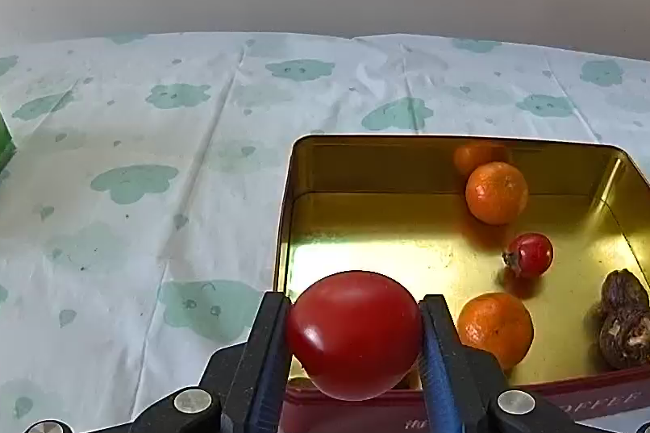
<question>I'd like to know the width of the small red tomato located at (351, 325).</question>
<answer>2.9 cm.</answer>
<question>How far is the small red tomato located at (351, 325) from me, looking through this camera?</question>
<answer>10.2 cm.</answer>
